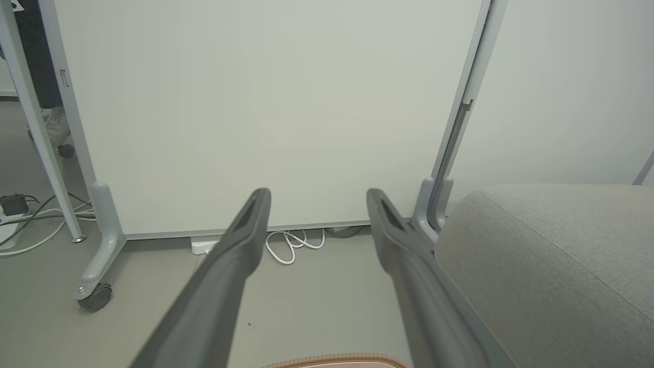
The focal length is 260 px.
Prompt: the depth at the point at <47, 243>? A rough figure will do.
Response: 75 centimeters

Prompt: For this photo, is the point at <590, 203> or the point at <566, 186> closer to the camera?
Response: The point at <590, 203>

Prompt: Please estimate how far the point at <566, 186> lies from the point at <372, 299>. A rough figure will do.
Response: 56 centimeters

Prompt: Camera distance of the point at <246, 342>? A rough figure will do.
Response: 56 centimeters

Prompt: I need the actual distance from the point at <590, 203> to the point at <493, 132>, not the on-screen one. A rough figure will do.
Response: 39 centimeters

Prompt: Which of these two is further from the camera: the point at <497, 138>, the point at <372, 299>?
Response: The point at <497, 138>

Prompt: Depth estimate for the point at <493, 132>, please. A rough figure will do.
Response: 83 centimeters

